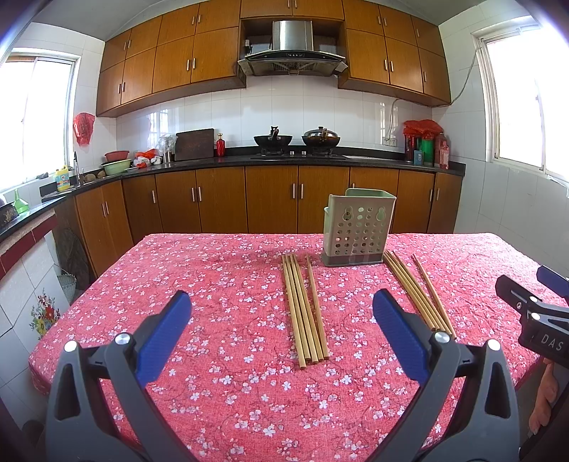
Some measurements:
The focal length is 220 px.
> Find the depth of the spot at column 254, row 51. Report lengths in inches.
61.6 inches
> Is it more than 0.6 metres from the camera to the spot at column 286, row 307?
No
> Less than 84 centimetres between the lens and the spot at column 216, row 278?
Yes
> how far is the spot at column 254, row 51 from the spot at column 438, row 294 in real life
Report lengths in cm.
231.0 centimetres
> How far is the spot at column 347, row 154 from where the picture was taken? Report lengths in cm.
196.0 centimetres
